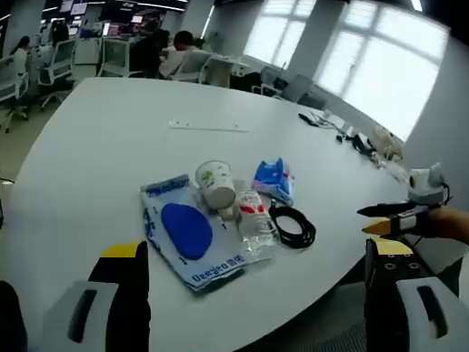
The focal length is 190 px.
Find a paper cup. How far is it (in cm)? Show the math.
Location: (214, 180)
Edge pixels: (201, 188), (233, 181)
Size in the image = √((233 - 201)² + (188 - 181)²) = 33 px
Real size ≈ 5.9 cm
Distance from the camera = focal length × real size / size in the image = 190 × 5.9 / 33 = 34.0 cm
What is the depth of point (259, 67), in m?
3.779
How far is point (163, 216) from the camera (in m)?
0.293
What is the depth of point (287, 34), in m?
3.182
